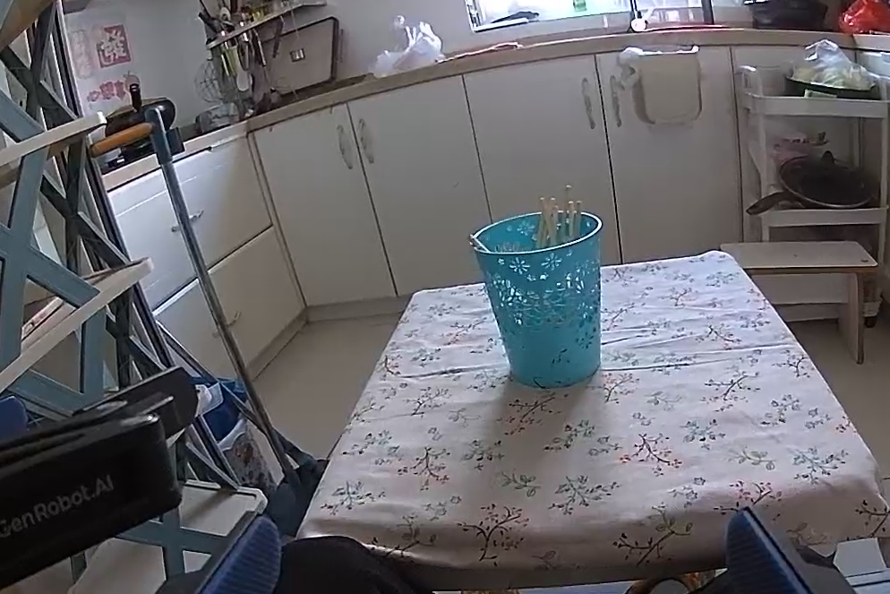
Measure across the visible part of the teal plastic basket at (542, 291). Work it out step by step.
True size: about 11.0 cm
Opposite edges: (490, 299), (599, 301)
Size in the image = sqrt((599 - 490)^2 + (301 - 299)^2) = 109 px
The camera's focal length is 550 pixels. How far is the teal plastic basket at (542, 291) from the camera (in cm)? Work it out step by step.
Depth = focal length * true size / size in the image = 550 * 11.0 / 109 = 55.5 cm
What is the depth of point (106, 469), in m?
0.089
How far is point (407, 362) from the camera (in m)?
0.682
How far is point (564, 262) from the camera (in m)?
0.508
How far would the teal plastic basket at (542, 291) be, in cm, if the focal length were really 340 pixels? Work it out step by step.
Depth = focal length * true size / size in the image = 340 * 11.0 / 109 = 34.3 cm
